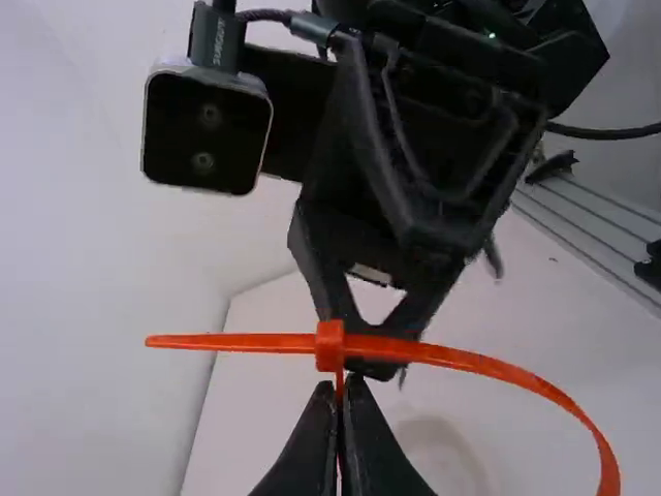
camera range to point column 169, row 362 (mm): 692
estimated depth of point column 148, row 102 (mm): 131
measured depth of point column 434, row 104 (mm): 122
